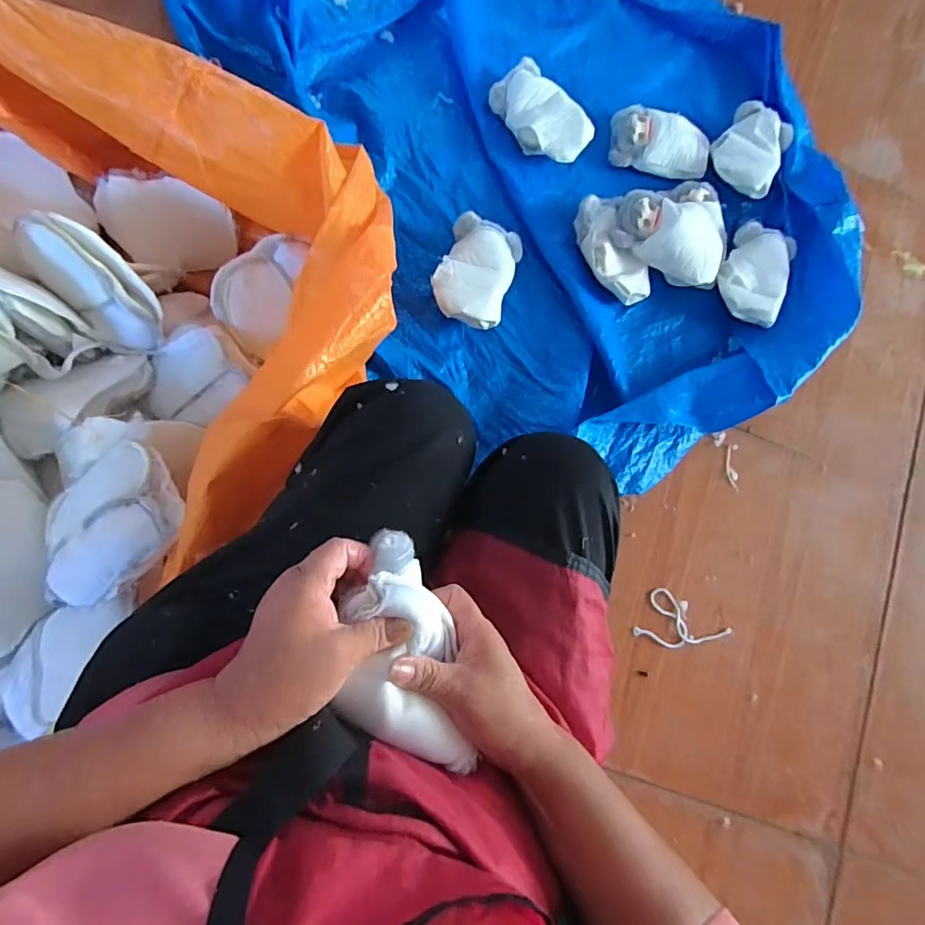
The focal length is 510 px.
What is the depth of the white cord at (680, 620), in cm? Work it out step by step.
Endpoints: (647, 596), (732, 634)
Actual size ~ 15.2 cm
Size in the image = sqrt((732 - 647)**2 + (634 - 596)**2) = 93 px
Distance from the camera = focal length * actual size / size in the image = 510 * 15.2 / 93 = 83.4 cm
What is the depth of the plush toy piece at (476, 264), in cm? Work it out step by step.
Endpoints: (495, 223), (457, 320)
Actual size ~ 17.2 cm
Size in the image = sqrt((495 - 457)**2 + (320 - 223)**2) = 104 px
Distance from the camera = focal length * actual size / size in the image = 510 * 17.2 / 104 = 84.3 cm
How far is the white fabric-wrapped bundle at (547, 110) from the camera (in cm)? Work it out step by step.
Endpoints: (501, 79), (578, 156)
Actual size ~ 19.1 cm
Size in the image = sqrt((578 - 501)**2 + (156 - 79)**2) = 109 px
Distance from the camera = focal length * actual size / size in the image = 510 * 19.1 / 109 = 89.4 cm
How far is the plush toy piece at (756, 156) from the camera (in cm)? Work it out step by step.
Endpoints: (778, 113), (725, 183)
Actual size ~ 15.7 cm
Size in the image = sqrt((778 - 725)**2 + (183 - 113)**2) = 88 px
Distance from the camera = focal length * actual size / size in the image = 510 * 15.7 / 88 = 91.0 cm
